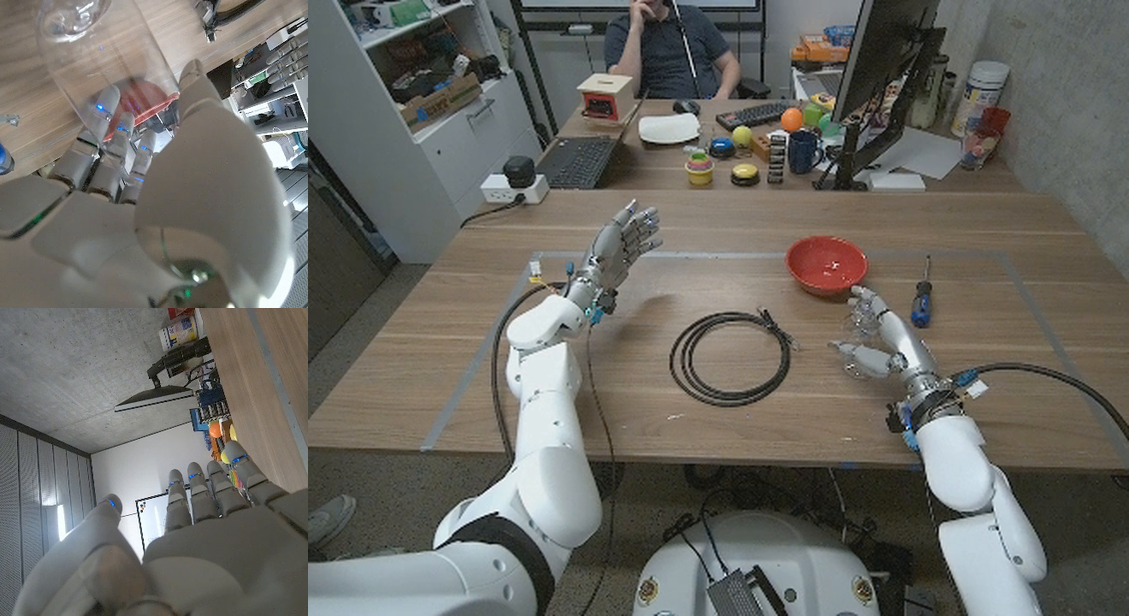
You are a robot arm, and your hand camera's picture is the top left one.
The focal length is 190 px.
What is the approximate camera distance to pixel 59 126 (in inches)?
12.73

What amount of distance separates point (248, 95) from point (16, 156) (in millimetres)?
2658

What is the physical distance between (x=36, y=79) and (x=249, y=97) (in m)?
2.721

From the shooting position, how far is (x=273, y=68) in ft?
1.429

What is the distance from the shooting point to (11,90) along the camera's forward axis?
0.519ft

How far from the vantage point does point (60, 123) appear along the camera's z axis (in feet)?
1.011

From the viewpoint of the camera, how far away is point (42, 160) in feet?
1.765

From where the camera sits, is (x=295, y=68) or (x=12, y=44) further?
(x=295, y=68)

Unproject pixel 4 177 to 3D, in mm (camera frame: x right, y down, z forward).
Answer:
(-340, 50, 457)

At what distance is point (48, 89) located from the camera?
0.187 metres

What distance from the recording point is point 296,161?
2.135 m

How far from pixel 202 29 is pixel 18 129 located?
0.873 feet

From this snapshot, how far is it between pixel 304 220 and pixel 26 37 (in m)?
2.448

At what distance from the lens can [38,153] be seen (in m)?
0.423

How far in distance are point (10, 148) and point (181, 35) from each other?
278 mm

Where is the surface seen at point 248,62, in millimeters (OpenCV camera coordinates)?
(1143, -1012, 2231)

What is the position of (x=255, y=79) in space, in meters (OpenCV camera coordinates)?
(1.132, -0.769, 2.054)

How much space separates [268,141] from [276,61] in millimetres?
1959

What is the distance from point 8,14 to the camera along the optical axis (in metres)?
0.098
